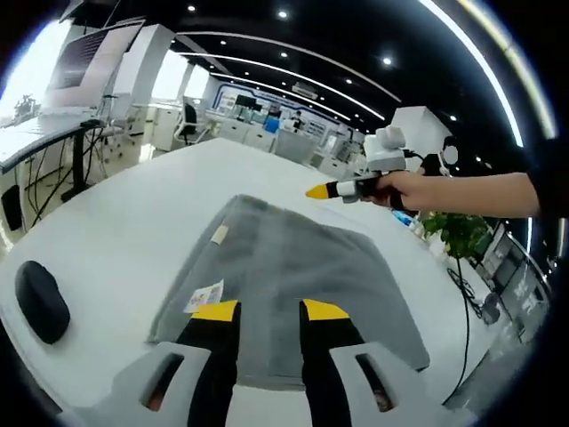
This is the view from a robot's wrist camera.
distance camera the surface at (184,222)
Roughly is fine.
27 centimeters.
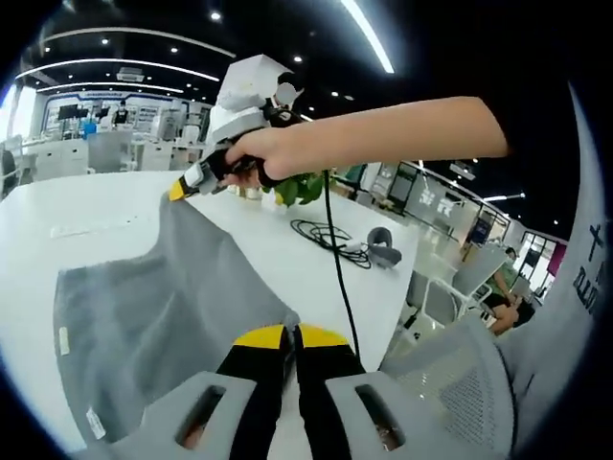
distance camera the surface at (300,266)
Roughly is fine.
48 centimeters.
